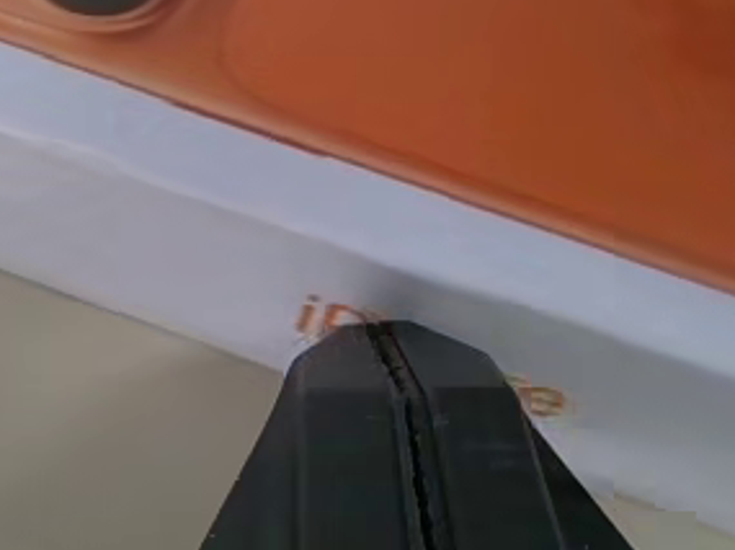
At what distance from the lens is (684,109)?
100mm

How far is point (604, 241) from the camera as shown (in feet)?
0.296

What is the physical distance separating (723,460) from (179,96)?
61 mm

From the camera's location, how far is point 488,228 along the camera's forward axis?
89 millimetres

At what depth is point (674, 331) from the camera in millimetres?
88

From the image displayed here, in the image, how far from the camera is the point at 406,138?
0.092 m

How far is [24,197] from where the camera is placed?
0.310 ft

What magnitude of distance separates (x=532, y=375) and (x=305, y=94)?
0.109ft

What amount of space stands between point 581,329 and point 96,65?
0.160ft

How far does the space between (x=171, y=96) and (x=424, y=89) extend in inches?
0.92

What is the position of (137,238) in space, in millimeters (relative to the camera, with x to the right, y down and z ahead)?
(-22, -3, 95)

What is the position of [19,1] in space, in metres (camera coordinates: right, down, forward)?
(-0.033, -0.026, 0.094)

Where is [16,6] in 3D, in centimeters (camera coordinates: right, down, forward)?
(-3.3, -2.5, 9.3)

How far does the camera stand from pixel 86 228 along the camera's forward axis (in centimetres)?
9.6

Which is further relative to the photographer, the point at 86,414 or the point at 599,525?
the point at 86,414

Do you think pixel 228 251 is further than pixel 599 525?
Yes

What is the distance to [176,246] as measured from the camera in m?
0.094

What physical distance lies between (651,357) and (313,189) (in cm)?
3.2

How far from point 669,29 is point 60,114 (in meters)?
0.062

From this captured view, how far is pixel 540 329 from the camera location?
0.089m
